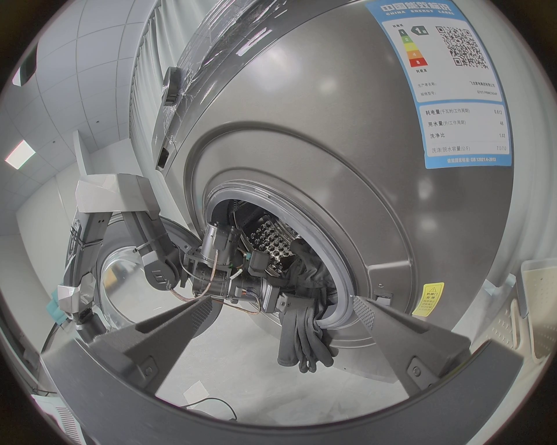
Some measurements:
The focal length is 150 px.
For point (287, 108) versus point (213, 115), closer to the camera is point (287, 108).
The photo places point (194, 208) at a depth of 324mm.
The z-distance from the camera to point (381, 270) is 122mm.
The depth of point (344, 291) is 158mm.
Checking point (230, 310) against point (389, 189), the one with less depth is point (389, 189).
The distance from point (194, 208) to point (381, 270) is 365mm.
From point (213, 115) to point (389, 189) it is 176mm.
